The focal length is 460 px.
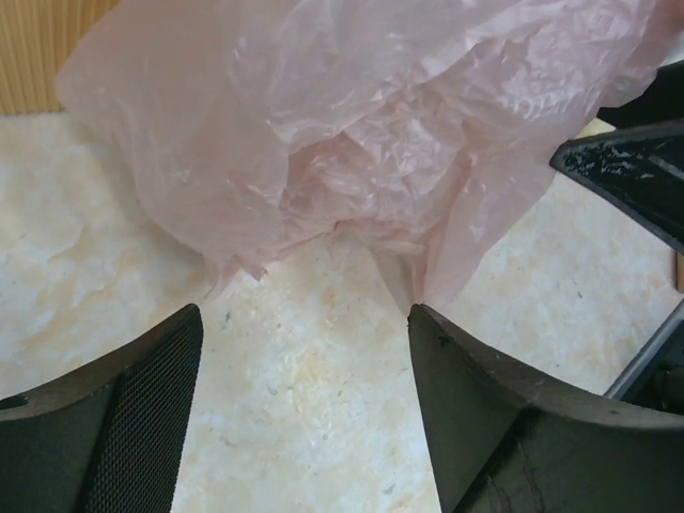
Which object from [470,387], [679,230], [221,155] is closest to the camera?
[470,387]

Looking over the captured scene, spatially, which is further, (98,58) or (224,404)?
(224,404)

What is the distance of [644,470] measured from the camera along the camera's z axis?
5.2 cm

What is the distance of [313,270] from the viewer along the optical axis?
1.016ft

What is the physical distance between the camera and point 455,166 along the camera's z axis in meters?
0.224

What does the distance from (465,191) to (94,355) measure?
8.39 inches

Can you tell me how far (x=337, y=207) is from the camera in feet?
0.717

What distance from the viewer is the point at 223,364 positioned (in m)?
0.268

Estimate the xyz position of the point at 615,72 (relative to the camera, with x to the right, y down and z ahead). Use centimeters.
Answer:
(11.2, -7.6, 19.9)

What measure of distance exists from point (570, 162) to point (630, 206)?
30 mm

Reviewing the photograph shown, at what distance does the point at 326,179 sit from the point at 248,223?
39 mm

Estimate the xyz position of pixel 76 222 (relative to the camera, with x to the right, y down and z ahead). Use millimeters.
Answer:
(-146, -18, 242)

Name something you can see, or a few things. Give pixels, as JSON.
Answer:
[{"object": "bag", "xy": [358, 128]}]

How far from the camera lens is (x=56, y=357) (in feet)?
0.737

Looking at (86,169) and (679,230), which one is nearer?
(679,230)

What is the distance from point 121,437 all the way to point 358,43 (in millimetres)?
121

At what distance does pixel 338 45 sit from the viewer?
0.137m

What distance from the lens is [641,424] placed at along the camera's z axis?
0.050m
